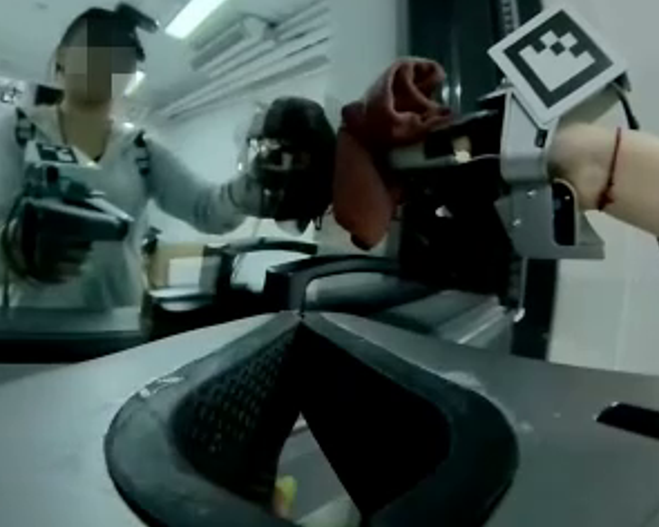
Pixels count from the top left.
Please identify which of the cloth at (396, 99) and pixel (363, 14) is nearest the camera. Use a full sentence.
Of the cloth at (396, 99) and pixel (363, 14), the lower depth value goes to the cloth at (396, 99).
